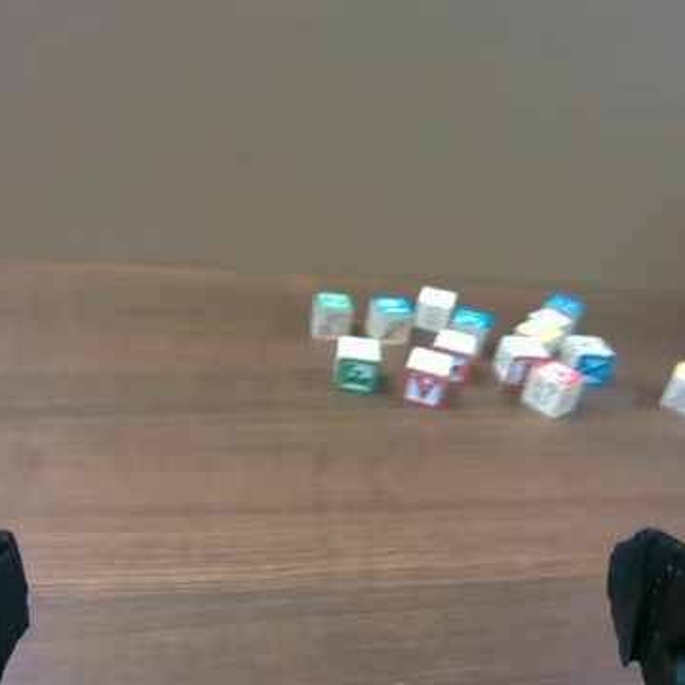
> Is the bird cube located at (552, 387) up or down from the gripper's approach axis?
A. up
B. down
B.
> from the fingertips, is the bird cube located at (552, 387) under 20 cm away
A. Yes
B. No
B.
